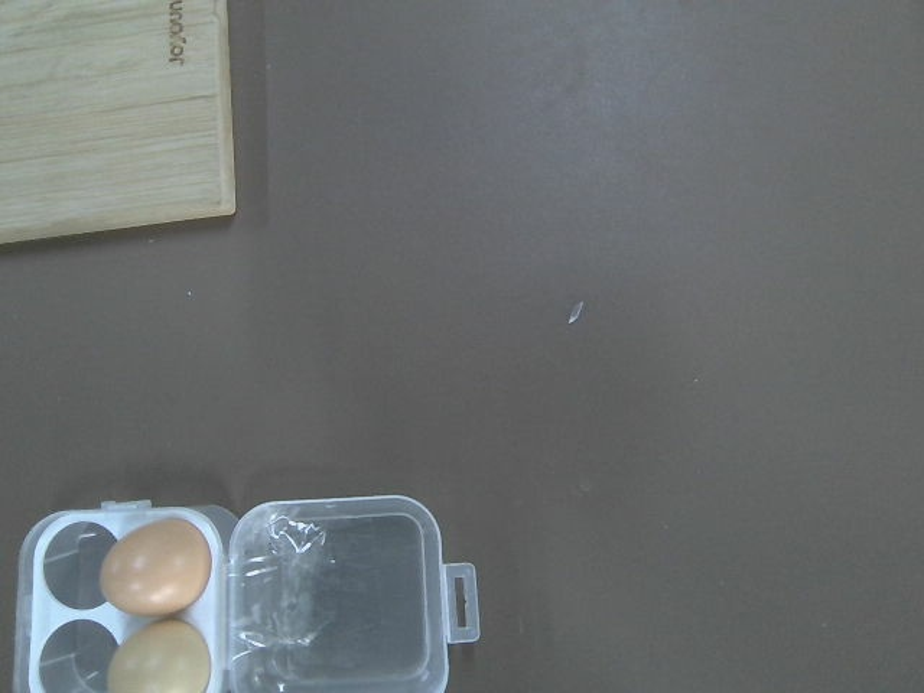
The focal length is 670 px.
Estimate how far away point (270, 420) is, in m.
0.36
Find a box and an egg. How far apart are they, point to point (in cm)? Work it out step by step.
Box: at (332, 595), depth ≈ 34.0 cm
Egg: at (155, 571), depth ≈ 29.8 cm
Difference across the image ≈ 7.6 cm
Depth difference = 34.0 - 29.8 = 4.2 cm
Distance = √(difference across the image² + depth difference²) = √(7.6² + 4.2²) = 8.7 cm
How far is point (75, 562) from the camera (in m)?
0.33
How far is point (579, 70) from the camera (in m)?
0.37
